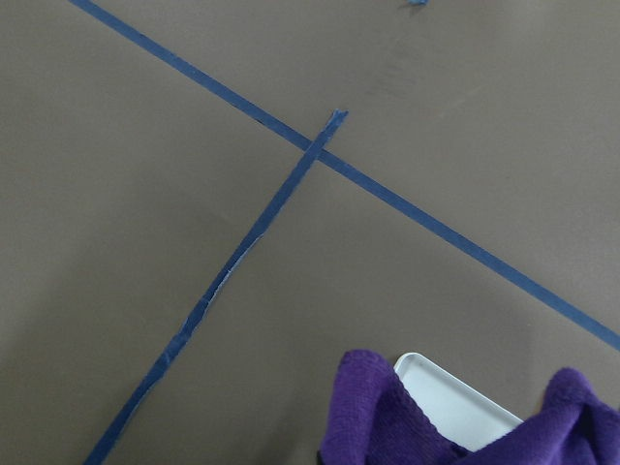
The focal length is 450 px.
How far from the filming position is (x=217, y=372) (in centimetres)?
30.6

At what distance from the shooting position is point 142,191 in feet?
1.089

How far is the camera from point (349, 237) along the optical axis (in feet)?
1.091

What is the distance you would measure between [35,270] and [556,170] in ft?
1.298

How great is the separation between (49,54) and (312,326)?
294mm

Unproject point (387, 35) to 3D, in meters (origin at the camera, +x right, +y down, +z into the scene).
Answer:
(0.064, -0.165, 0.373)

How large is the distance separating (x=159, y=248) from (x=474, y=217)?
0.768ft

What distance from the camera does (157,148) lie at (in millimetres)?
340

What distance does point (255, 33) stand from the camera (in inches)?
14.42

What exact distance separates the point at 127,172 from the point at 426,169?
0.742 feet

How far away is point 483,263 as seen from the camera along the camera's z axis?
0.334 meters

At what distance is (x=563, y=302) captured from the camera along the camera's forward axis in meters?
0.331

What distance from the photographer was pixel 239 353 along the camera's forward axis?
31.0cm

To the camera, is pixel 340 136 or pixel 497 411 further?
pixel 340 136

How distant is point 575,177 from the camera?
0.354 m

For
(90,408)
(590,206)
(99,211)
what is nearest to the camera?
(90,408)

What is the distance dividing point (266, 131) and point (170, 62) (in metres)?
0.096

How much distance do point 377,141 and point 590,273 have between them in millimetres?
188

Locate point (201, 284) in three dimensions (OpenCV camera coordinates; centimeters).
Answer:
(-7.7, 3.5, 31.9)

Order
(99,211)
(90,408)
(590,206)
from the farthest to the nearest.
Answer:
1. (590,206)
2. (99,211)
3. (90,408)

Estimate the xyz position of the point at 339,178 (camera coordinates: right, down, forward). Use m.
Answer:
(0.022, -0.043, 0.342)

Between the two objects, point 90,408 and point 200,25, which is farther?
point 200,25
